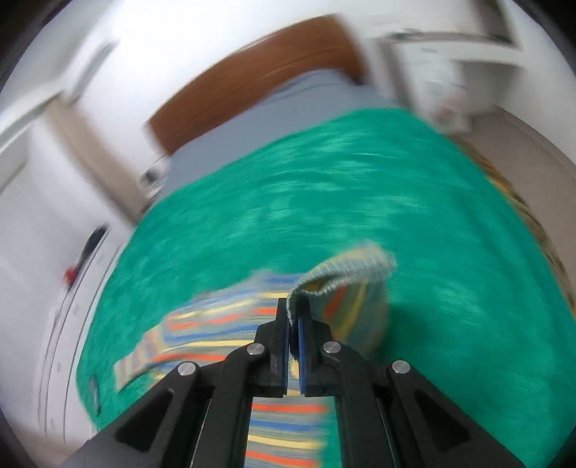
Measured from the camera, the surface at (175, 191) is 113.7 cm away.
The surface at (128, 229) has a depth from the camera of 198.2 cm.
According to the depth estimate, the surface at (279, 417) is 22.5 cm from the camera.
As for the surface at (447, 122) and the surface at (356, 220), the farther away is the surface at (447, 122).
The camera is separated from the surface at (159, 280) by 58.4 cm.
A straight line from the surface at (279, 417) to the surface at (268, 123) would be 125.1 cm long.
